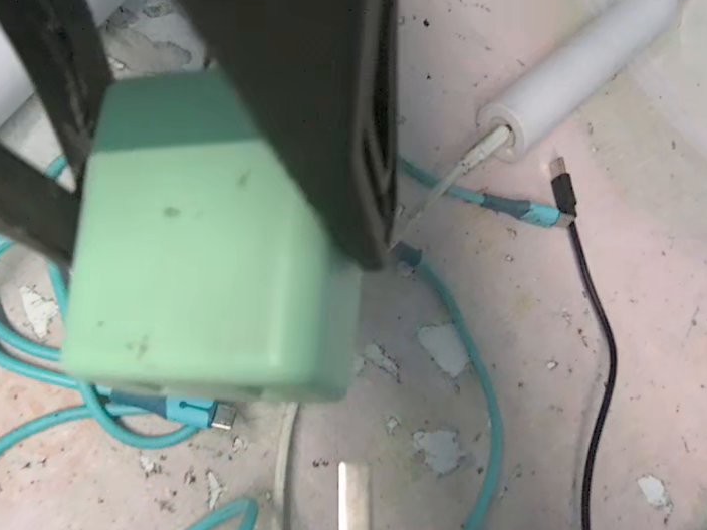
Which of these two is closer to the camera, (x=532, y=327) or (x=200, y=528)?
(x=200, y=528)

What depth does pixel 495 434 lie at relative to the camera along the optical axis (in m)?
0.256

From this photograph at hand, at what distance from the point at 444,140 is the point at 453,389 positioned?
0.098 metres

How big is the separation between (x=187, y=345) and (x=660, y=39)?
13.24 inches

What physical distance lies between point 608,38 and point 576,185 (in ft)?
0.218

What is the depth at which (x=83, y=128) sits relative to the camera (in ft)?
0.364

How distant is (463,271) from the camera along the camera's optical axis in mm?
272

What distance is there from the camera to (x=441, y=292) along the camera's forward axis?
0.867 ft

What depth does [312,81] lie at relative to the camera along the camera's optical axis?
0.227 ft

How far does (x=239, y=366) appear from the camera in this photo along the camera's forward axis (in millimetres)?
94

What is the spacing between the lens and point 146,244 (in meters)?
0.099

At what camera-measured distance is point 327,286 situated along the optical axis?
9.9 centimetres

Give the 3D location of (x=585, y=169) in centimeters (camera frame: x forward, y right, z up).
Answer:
(30.9, 10.5, 4.1)

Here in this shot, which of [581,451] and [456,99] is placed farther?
[456,99]

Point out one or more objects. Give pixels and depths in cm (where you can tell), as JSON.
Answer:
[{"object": "electric toothbrush", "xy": [600, 51], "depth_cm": 30.7}, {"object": "black cable", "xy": [612, 368]}, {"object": "green adapter", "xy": [201, 261], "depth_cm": 9.7}]

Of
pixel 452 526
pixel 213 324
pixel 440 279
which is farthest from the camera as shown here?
pixel 440 279

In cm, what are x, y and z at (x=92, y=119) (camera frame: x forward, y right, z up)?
(11.1, -4.3, 2.3)
